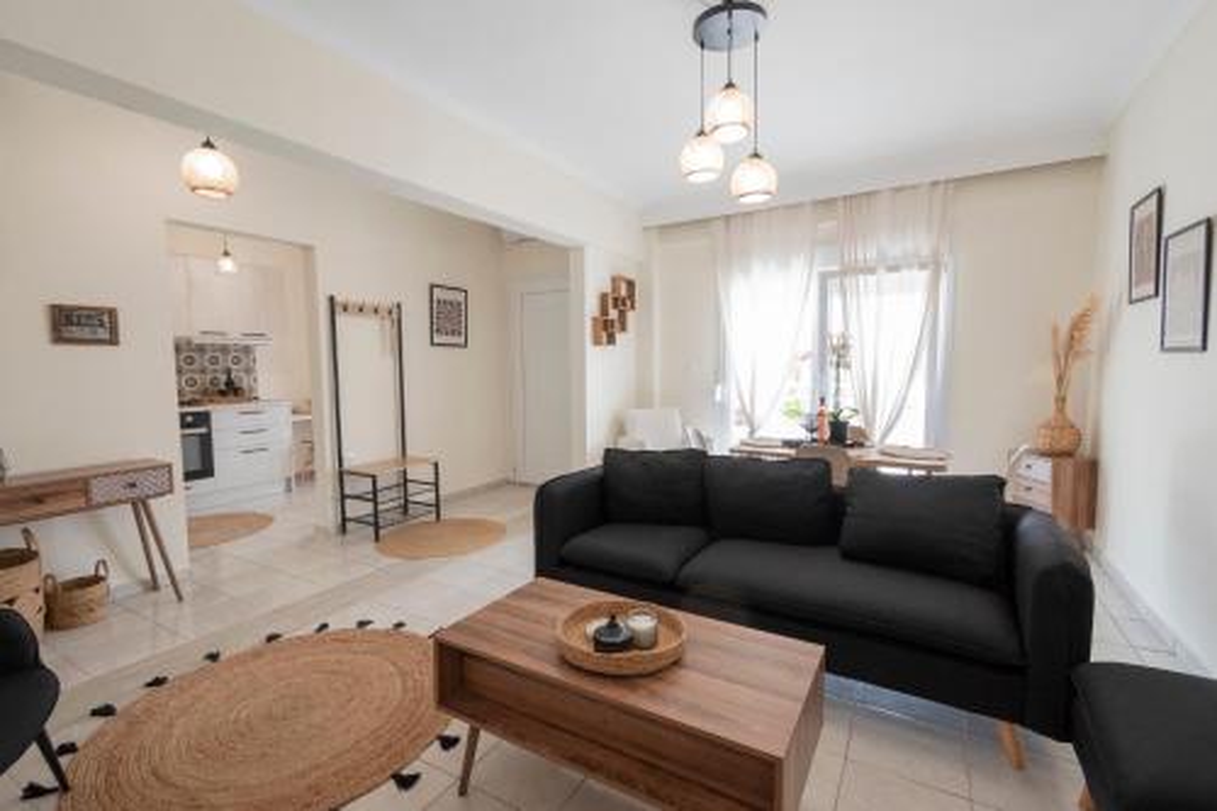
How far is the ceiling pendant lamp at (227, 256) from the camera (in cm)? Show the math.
Endpoints: (222, 235), (235, 272)
True size ≈ 36.7 cm
Size in the image = √((235 - 222)² + (272 - 235)²) = 39 px
Focal length ≈ 560 px
Depth = focal length × true size / size in the image = 560 × 36.7 / 39 = 527.0 cm
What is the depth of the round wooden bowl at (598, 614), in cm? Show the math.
Endpoints: (555, 636), (686, 636)
True size ≈ 35.8 cm
Size in the image = 686 - 555 = 131 px
Depth = focal length × true size / size in the image = 560 × 35.8 / 131 = 153.0 cm
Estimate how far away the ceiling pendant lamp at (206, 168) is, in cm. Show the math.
Endpoints: (191, 149), (228, 197)
True size ≈ 29.9 cm
Size in the image = √((228 - 191)² + (197 - 149)²) = 61 px
Depth = focal length × true size / size in the image = 560 × 29.9 / 61 = 274.5 cm
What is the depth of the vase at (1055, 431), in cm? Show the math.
Endpoints: (1060, 400), (1060, 456)
True size ≈ 35.9 cm
Size in the image = 456 - 400 = 56 px
Depth = focal length × true size / size in the image = 560 × 35.9 / 56 = 359.0 cm
